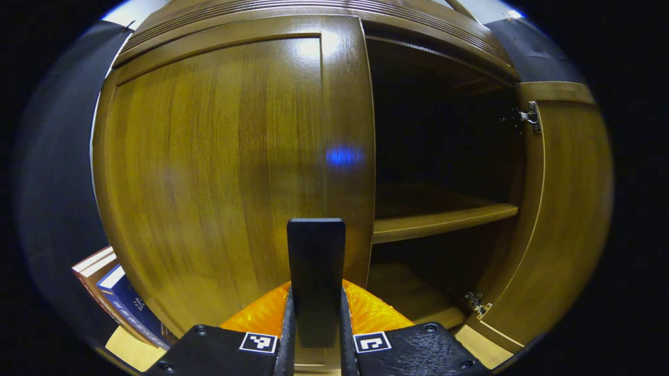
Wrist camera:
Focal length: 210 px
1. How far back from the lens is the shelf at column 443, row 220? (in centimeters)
19.0 centimeters
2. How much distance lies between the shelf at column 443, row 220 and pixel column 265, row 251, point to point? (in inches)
6.9 inches
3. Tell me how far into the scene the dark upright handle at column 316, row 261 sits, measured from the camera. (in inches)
4.4 inches
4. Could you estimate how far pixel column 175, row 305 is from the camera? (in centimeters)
14.6 centimeters
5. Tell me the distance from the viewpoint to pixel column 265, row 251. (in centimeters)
15.0 centimeters
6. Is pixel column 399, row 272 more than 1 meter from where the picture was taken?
No
